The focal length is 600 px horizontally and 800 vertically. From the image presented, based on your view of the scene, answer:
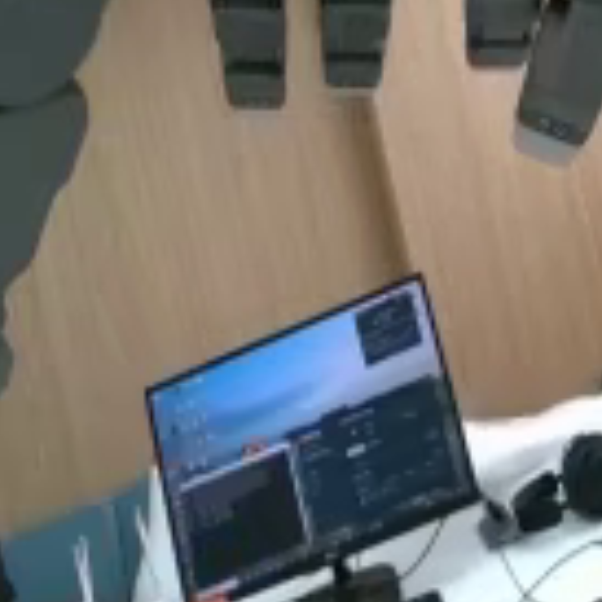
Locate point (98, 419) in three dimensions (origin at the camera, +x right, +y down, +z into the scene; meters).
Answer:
(-0.916, 0.406, 2.761)

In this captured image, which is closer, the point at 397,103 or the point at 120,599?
the point at 120,599

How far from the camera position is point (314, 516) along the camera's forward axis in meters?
1.065

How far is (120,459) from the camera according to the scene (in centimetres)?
275.8

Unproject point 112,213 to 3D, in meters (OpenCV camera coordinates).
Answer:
(-0.875, -0.308, 2.816)

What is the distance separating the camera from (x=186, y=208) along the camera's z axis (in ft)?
9.318

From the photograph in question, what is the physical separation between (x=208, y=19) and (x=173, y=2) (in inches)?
7.05

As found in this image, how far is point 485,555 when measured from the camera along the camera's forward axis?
106.6 cm

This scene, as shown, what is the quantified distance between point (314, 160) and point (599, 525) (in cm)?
208.2

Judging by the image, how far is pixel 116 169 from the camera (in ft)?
9.281

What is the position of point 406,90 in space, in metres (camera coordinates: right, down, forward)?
(0.472, -0.711, 2.675)

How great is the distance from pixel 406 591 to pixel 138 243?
6.793 ft

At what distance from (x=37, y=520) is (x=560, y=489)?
2.358 meters

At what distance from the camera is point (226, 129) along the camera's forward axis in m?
2.869

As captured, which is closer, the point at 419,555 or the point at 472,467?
the point at 472,467

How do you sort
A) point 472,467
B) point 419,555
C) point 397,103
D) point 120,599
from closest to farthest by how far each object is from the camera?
point 472,467
point 419,555
point 120,599
point 397,103

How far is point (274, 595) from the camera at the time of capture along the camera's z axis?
1239 mm

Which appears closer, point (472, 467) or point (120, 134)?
point (472, 467)

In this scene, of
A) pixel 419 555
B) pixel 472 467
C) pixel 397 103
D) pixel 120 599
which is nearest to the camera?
pixel 472 467

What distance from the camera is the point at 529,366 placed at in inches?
104.21

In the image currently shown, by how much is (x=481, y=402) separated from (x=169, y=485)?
6.038 feet

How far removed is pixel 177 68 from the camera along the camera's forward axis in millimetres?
2873

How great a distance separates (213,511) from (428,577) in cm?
39.6
